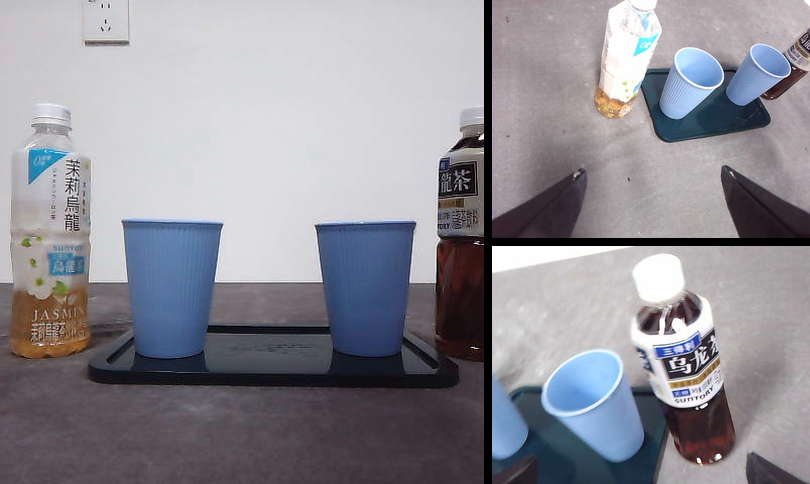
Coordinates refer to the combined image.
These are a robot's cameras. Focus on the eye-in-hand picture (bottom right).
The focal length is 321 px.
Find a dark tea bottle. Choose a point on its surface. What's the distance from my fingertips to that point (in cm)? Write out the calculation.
Where the fingertips would meet: pixel (644, 464), depth ≈ 12.3 cm
Dark tea bottle: pixel (686, 359), depth ≈ 22.8 cm
Ahead = object depth - fingertip depth = 22.8 - 12.3 = 10.5 cm
Right of the fingertips ≈ 3.1 cm
Down from the fingertips ≈ -5.0 cm
Straight-line distance = √(ahead² + right² + down²) = √(10.5² + 3.1² + (-5.0)²) = 12.0 cm
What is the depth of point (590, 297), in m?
0.623
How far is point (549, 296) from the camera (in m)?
0.675
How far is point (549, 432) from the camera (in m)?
0.420
